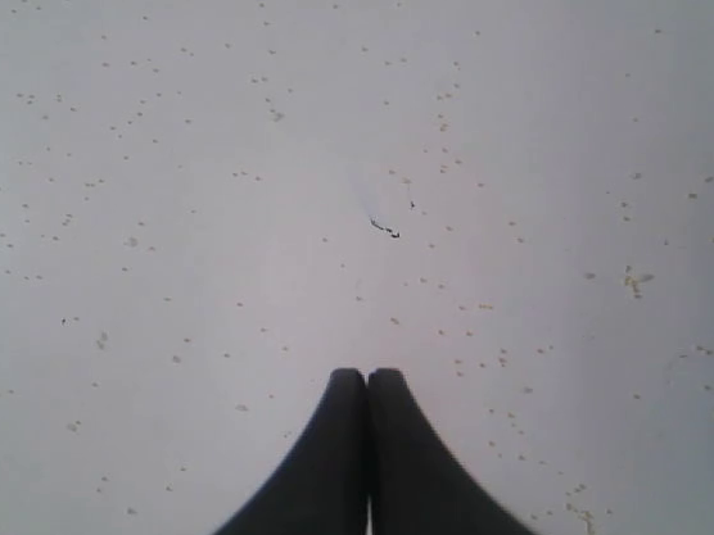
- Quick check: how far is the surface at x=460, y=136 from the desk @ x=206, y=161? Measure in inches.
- 4.8 inches.
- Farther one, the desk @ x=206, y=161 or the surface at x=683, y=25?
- The desk @ x=206, y=161.
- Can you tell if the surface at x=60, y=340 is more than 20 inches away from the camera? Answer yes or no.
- No.
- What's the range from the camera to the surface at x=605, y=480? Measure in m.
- 0.258 meters.
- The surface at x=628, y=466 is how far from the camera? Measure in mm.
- 257 millimeters.
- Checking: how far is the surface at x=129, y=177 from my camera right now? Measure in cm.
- 31.4 centimeters.
